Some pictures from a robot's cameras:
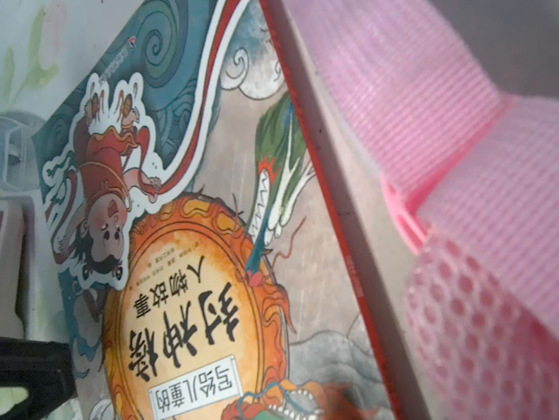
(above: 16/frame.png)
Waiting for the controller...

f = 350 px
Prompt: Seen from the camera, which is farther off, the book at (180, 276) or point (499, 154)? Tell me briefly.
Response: Looks like the book at (180, 276).

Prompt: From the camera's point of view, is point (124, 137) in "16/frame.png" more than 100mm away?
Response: Yes.

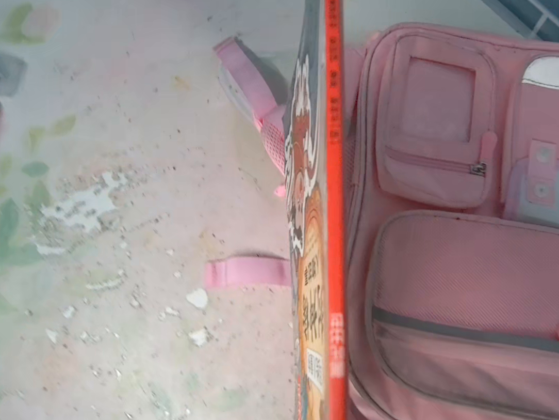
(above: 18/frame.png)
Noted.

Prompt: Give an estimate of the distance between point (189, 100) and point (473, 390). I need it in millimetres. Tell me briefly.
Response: About 393mm.

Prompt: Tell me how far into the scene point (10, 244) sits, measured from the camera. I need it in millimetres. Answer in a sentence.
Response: That's 407mm.

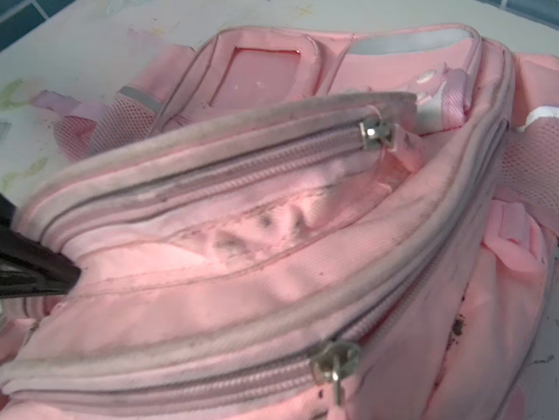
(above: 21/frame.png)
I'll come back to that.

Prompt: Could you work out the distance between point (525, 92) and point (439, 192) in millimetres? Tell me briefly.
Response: Around 185mm, point to point.

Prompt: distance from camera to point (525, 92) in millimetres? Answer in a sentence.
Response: It's 254mm away.

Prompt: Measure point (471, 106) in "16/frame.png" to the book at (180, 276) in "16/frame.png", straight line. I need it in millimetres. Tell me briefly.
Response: About 128mm, straight-line.

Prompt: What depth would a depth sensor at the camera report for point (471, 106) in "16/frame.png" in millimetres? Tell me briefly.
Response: Around 73mm.

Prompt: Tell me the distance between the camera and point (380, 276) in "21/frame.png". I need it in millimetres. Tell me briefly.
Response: 112mm, roughly.

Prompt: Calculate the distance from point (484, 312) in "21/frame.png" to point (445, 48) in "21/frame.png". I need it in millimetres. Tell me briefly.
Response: approx 202mm

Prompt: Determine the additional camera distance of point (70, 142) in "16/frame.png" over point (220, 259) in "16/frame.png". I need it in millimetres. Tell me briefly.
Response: Roughly 94mm.

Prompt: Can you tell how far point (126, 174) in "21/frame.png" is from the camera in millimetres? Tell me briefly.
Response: 126mm.

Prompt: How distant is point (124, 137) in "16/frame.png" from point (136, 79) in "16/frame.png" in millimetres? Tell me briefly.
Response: About 27mm apart.

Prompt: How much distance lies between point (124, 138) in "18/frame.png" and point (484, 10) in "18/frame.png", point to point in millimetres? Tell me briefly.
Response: Around 441mm, point to point.

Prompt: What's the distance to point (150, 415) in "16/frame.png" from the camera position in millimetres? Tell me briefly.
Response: Maybe 163mm.

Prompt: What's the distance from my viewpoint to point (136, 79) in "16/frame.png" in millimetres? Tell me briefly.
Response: Roughly 191mm.

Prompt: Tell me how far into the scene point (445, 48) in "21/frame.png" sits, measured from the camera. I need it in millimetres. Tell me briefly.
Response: Roughly 275mm.

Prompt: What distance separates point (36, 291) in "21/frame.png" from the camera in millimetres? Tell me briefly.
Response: Looks like 156mm.

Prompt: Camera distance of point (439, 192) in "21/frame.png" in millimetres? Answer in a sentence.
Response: I'd estimate 141mm.

